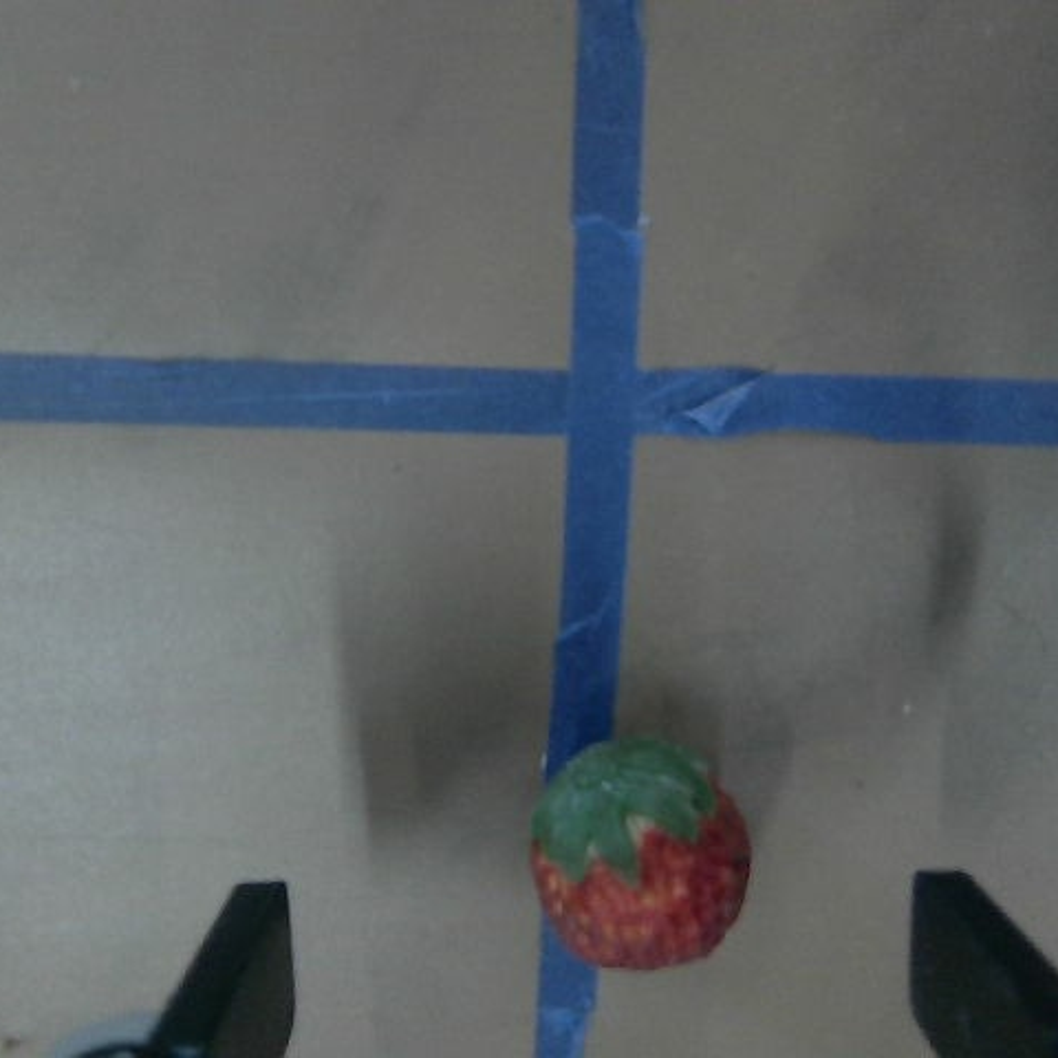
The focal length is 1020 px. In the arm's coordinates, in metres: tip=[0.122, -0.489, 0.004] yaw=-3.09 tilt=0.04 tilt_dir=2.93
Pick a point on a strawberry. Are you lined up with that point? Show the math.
Strawberry: at (638, 832)
Where the gripper would land: (594, 900)
Error right in the picture: about 0.004 m
Error up in the picture: about 0.019 m
Picture right, in the arm's axes = (cos(yaw), sin(yaw)) = (cos(-3.09), sin(-3.09)) = (-0.999, -0.052)
Picture up, in the arm's axes = (-sin(yaw), cos(yaw)) = (0.052, -0.999)
Move = error right * picture right + error up * picture up = 0.004 * (-0.999, -0.052) + 0.019 * (0.052, -0.999) = (-0.003, -0.019) m
Target = tip + move = (0.122, -0.489) + (-0.003, -0.019) = (0.119, -0.508) m
Distance to move = sqrt((-0.003)^2 + (-0.019)^2) = 0.019 m
Lined up (within 0.02 m)? 0.019 < 0.02, so yes
